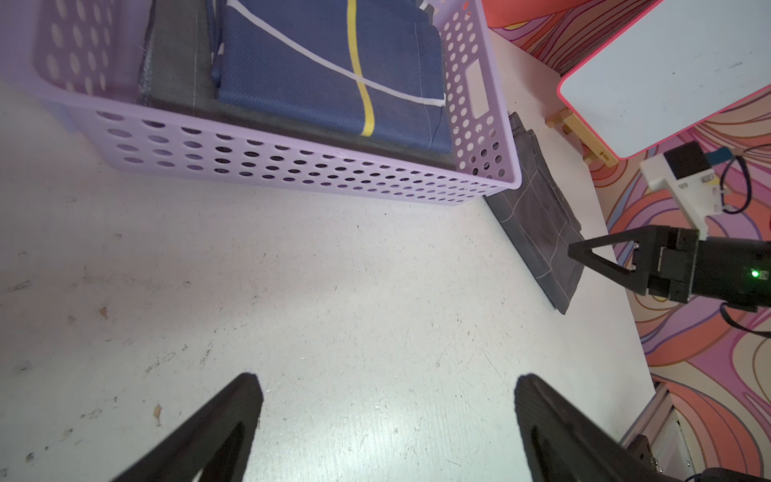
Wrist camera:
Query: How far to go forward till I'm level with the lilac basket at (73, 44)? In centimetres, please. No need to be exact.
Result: Around 9 centimetres forward.
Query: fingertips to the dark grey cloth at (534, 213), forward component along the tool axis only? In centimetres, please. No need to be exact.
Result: 33 centimetres forward.
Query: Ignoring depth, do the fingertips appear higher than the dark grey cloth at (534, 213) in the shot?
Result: No.
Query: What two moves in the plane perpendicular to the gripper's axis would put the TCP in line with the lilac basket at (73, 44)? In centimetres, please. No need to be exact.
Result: The in-plane displacement from the gripper axis to the lilac basket at (73, 44) amounts to 15 centimetres to the left and 11 centimetres up.
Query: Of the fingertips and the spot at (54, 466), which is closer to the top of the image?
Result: The fingertips are nearer the top of the image than the spot at (54, 466).
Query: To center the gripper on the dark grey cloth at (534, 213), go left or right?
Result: My answer: right.
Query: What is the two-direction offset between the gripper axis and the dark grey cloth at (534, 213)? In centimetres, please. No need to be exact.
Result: It's 23 centimetres to the right and 7 centimetres down in the gripper's frame.
